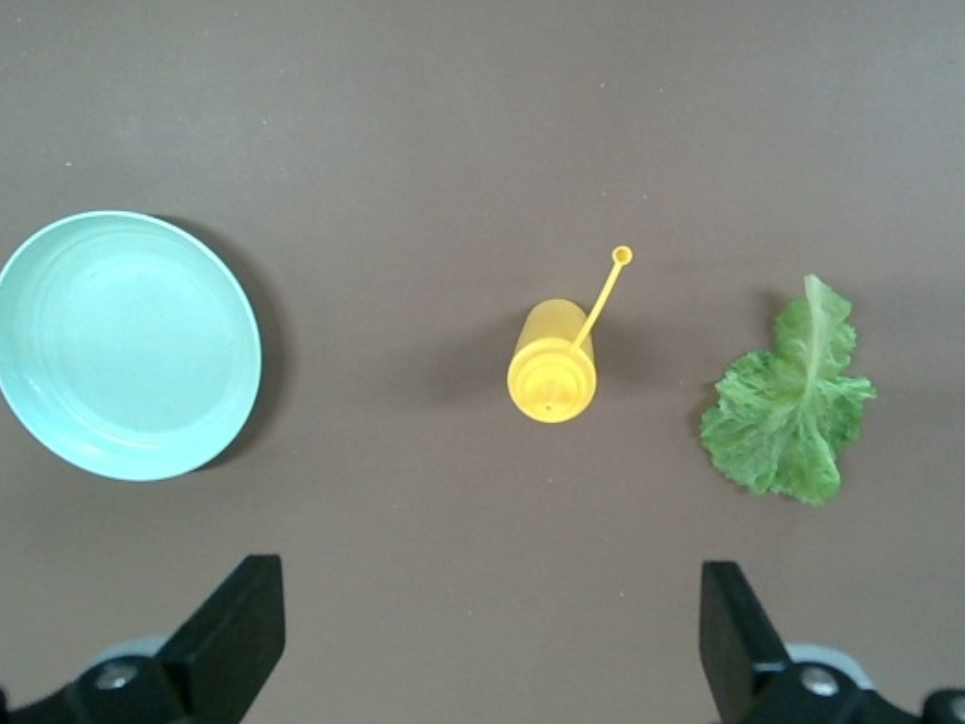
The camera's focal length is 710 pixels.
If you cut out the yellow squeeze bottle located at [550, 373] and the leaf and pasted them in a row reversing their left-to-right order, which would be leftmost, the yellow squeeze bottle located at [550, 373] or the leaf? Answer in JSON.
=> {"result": "the leaf"}
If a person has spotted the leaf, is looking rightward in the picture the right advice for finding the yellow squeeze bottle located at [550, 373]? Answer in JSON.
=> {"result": "no"}
